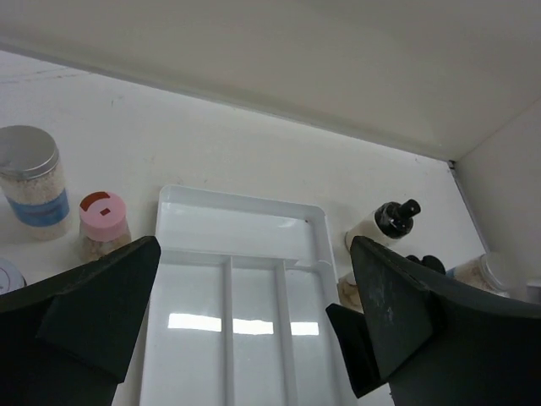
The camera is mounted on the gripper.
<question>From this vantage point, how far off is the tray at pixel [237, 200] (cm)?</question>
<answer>52.3 cm.</answer>
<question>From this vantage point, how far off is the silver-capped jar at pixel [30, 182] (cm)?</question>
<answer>32.2 cm.</answer>
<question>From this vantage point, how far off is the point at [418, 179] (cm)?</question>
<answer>77.3 cm.</answer>
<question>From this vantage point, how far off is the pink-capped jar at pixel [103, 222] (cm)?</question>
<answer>34.9 cm.</answer>
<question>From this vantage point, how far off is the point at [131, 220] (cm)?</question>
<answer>47.3 cm.</answer>
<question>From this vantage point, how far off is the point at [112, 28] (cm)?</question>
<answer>56.5 cm.</answer>
